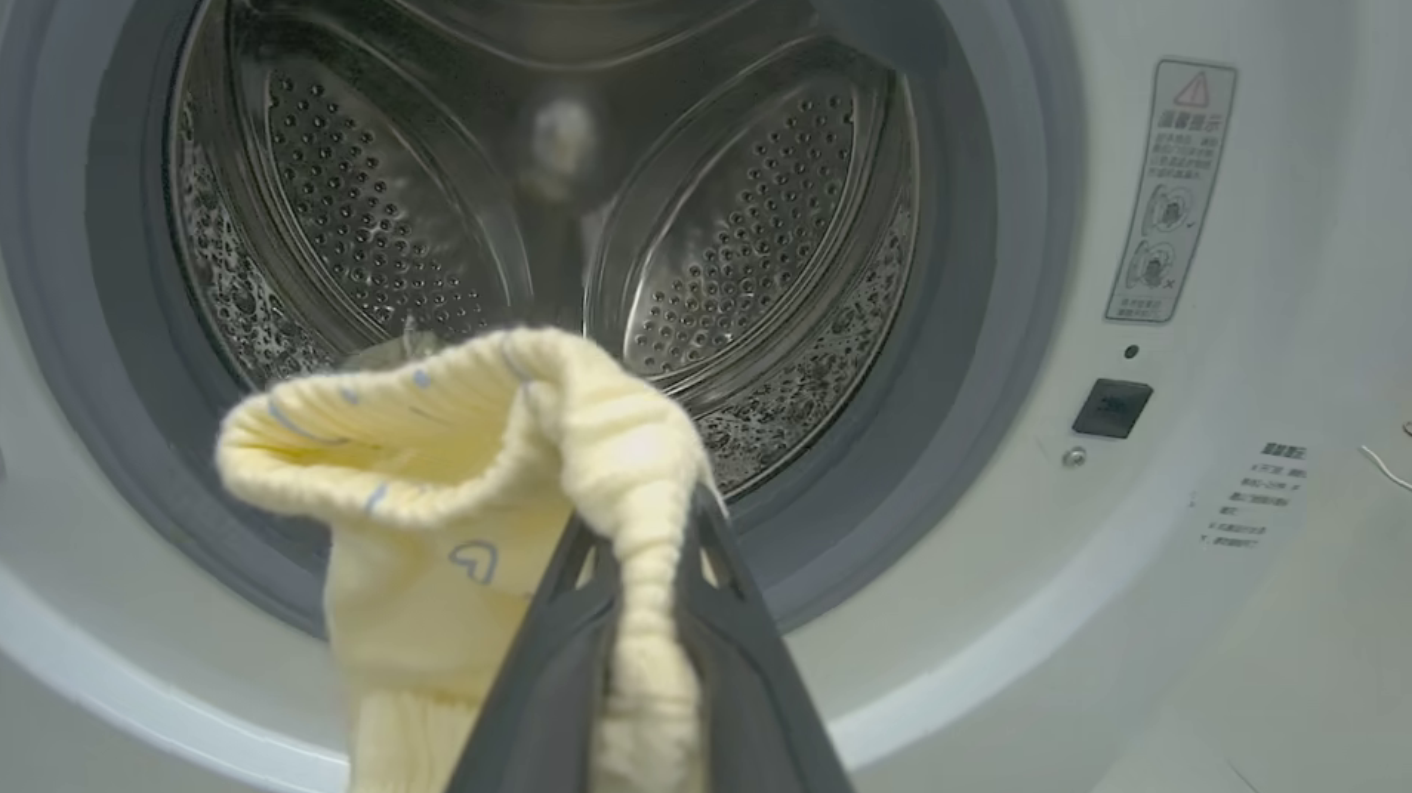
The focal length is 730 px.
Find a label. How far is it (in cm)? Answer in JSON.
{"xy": [1193, 96], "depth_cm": 21.0}
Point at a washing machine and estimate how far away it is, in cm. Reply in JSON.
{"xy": [1021, 173], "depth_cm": 21.4}
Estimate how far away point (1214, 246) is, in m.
0.234
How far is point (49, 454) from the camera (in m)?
0.243
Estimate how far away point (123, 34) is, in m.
0.181
